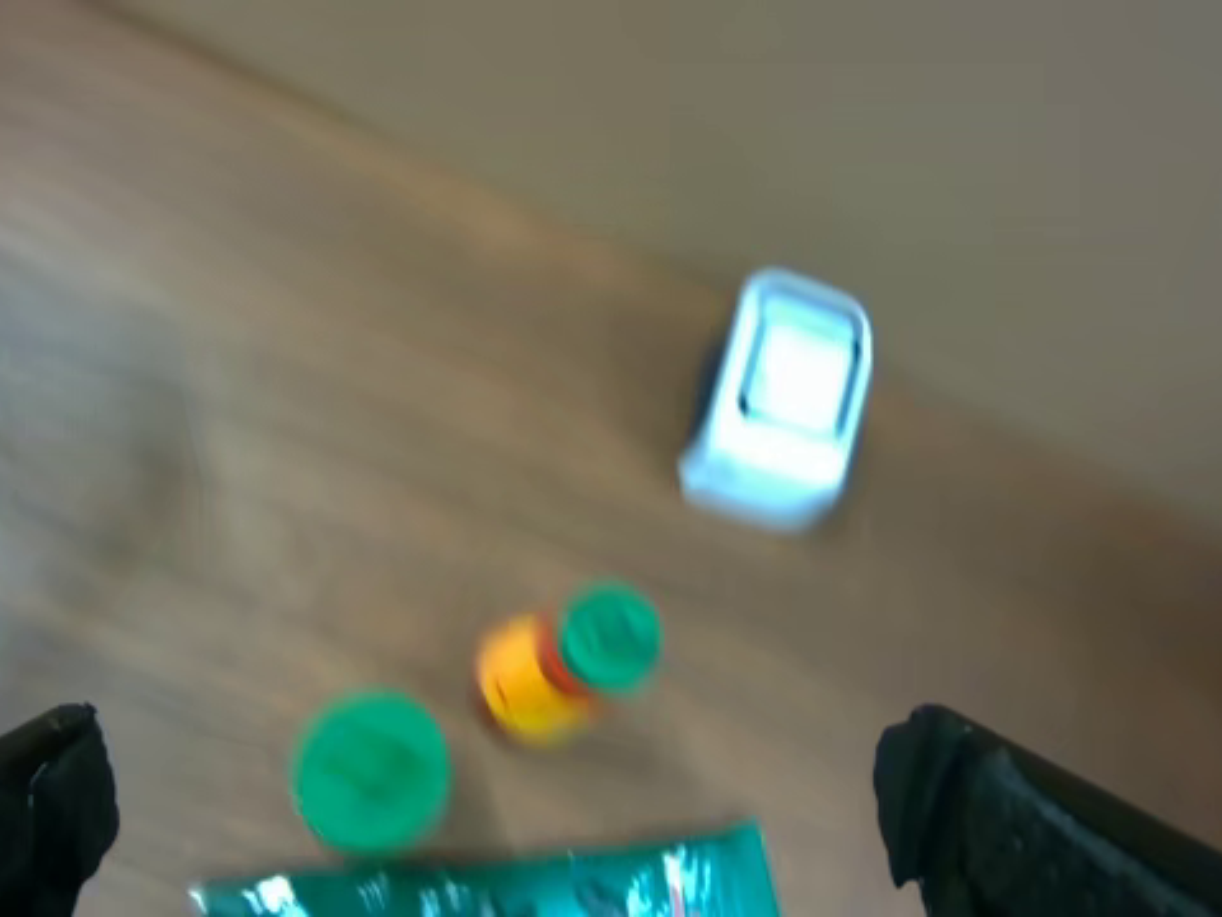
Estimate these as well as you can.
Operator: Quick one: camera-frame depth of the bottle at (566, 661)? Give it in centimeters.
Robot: 32.5 cm
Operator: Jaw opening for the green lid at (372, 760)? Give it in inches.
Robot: 2.5 in
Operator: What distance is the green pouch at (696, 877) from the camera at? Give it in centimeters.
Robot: 42.9 cm
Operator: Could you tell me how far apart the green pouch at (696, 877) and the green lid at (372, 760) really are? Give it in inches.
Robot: 7.7 in
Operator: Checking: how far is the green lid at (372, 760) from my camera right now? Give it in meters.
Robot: 0.351 m
